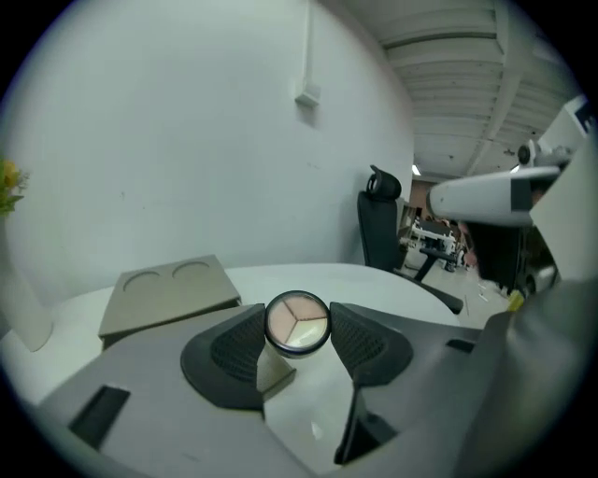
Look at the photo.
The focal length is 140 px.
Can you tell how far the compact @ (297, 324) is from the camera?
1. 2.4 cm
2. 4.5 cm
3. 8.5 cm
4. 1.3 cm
3.
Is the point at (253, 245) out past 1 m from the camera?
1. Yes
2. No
2.
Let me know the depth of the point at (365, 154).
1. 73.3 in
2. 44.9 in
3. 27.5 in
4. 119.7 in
3.
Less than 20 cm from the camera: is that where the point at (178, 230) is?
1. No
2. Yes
1.
